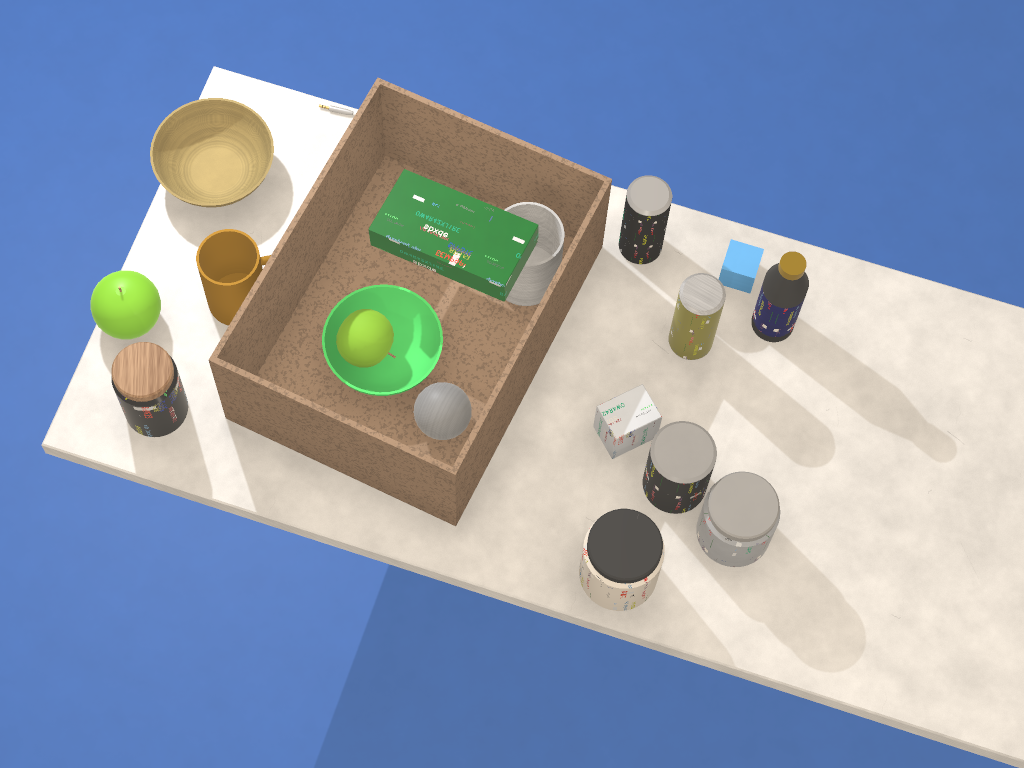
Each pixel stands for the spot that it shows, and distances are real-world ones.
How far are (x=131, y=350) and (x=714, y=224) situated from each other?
2.374 ft

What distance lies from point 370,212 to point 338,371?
0.228 meters

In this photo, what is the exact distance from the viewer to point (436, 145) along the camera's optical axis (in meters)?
2.348

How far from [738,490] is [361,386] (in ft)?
1.500

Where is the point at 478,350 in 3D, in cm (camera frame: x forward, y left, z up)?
(233.3, 4.0, 4.0)

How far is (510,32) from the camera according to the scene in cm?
342.1

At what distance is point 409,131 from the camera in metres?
2.348

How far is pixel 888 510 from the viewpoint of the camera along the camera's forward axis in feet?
7.447

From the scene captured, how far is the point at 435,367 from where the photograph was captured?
2323 mm

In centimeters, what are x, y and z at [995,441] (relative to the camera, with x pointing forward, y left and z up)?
(230.6, -56.7, -6.7)

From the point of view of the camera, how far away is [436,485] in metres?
2.154

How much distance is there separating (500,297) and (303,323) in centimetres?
26.2

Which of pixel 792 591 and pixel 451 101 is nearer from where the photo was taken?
pixel 792 591

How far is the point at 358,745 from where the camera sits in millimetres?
2928

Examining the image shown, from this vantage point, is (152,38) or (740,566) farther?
(152,38)

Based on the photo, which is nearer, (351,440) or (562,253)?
(351,440)

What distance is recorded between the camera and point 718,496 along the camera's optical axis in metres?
2.166
